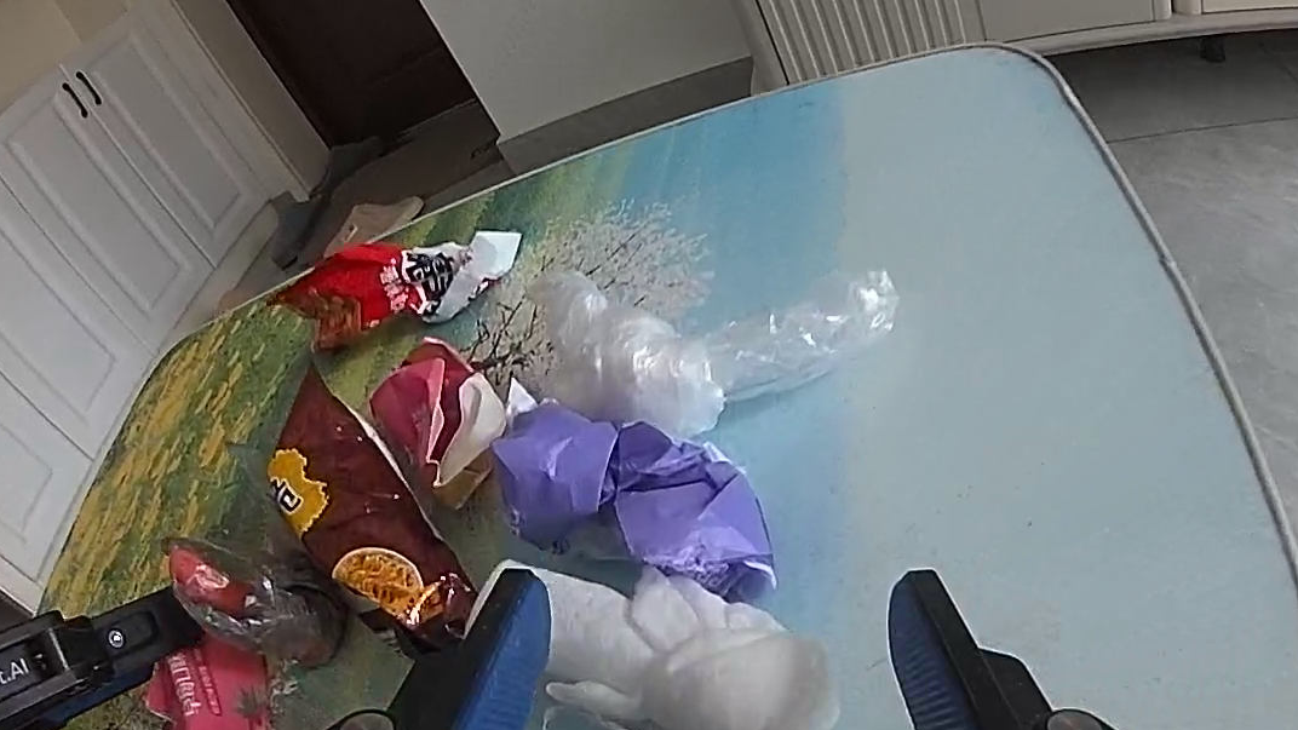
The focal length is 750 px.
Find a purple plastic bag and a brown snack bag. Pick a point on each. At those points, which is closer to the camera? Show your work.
Purple plastic bag: pixel (681, 507), depth ~ 14.6 cm
Brown snack bag: pixel (338, 486), depth ~ 18.0 cm
Comparison: 14.6 < 18.0
Closer to the camera: purple plastic bag
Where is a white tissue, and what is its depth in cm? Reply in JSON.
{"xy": [687, 666], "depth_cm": 12.2}
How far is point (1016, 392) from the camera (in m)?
0.16
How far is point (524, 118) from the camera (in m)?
1.42
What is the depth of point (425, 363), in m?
0.20
